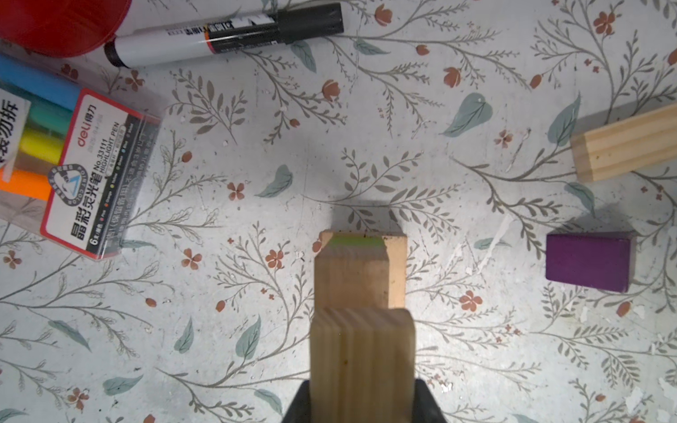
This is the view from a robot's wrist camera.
Work out how far the point at (x=653, y=157) is from the camera's viewpoint. I need it in metres. Answer: 0.17
The black-capped marker at (x=225, y=33) — depth? I need it in metres. Answer: 0.19
quick check: the tower at (x=359, y=277) or the pale wood brick at (x=361, y=352) closer to cam? Answer: pale wood brick
Could you work out the distance between the black-capped marker at (x=225, y=33) and the pale wood brick at (x=361, y=352)? I need it in metres. Answer: 0.19
Compute the depth of the point at (x=180, y=43) in camera coordinates. I need it in metres. Answer: 0.19
Say the depth of the point at (x=397, y=390). I need it in metres. Answer: 0.08
Please tell me the depth of the point at (x=582, y=54) as seen from the camera. I need it in metres. Answer: 0.18
Depth reading at the point at (x=539, y=264)? I need it in metres. Answer: 0.19
